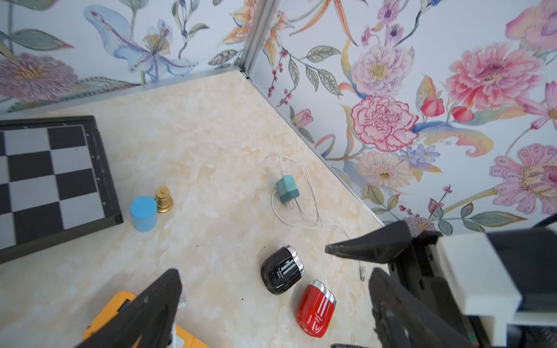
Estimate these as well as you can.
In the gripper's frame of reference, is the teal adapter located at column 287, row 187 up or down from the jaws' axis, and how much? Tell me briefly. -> Go 12.4 cm down.
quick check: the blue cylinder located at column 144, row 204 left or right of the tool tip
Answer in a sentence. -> For alignment with the blue cylinder located at column 144, row 204, the direction of travel is left.
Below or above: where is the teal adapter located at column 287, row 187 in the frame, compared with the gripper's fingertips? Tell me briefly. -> The teal adapter located at column 287, row 187 appears above the gripper's fingertips in the frame.
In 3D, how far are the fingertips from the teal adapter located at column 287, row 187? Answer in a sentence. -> The Euclidean distance from the gripper fingertips to the teal adapter located at column 287, row 187 is 30.7 cm.
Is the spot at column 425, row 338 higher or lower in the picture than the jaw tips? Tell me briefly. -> The spot at column 425, row 338 is lower in the picture.
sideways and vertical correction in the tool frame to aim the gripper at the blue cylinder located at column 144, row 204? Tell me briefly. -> It's 17.1 cm left and 6.5 cm down.
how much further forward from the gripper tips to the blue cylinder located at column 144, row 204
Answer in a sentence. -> Moving straight along its axis, the tool tip reaches the level of the blue cylinder located at column 144, row 204 after 14.5 cm.
